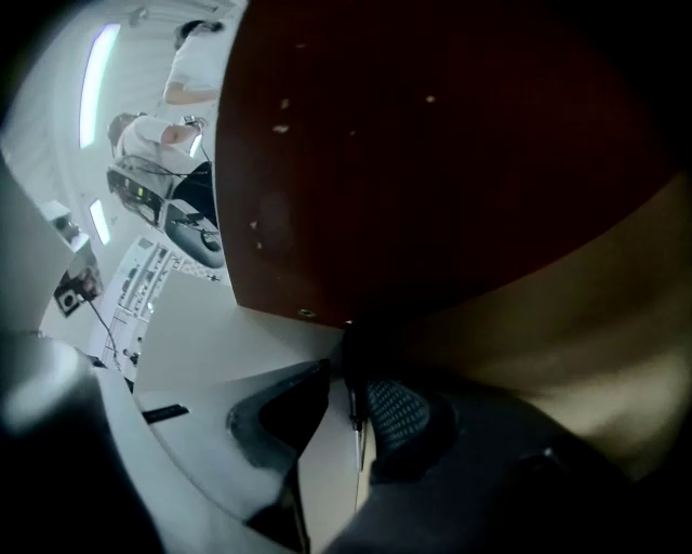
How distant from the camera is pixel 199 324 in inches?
3.26

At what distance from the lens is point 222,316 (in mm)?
90

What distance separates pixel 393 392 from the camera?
0.236 feet

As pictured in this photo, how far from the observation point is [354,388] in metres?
0.103

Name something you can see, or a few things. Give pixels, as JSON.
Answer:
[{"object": "screwdriver", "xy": [354, 412]}, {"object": "drawer", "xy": [433, 163]}, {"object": "overexposed light strip", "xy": [98, 81]}]

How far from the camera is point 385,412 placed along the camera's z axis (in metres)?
0.077

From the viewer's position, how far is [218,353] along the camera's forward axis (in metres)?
0.082

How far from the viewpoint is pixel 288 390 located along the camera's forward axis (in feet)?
0.223

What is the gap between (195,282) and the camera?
0.295 feet
